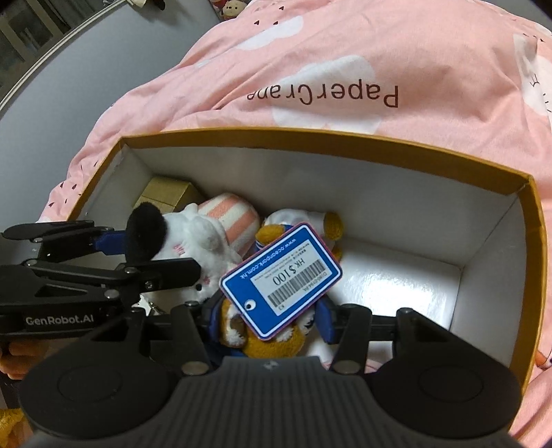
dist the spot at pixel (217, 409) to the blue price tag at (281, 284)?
7.8 cm

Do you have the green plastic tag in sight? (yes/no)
no

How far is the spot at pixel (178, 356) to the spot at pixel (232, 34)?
54.9 cm

